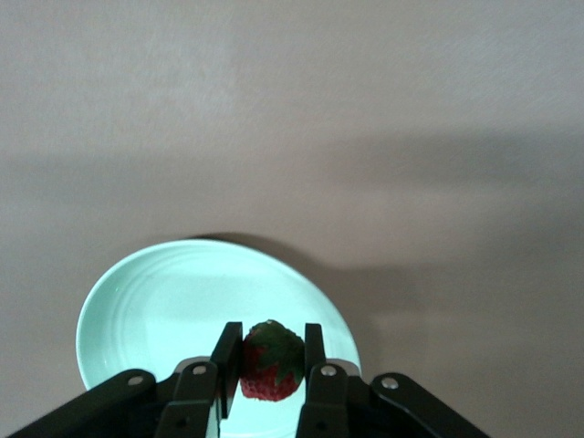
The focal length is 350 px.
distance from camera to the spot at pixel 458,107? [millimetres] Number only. 200
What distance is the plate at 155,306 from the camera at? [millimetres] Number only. 254
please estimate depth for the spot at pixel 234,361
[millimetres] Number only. 141
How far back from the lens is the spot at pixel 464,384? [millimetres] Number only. 256
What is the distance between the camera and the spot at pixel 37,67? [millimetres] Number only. 215
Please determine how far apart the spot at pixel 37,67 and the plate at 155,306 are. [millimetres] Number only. 171
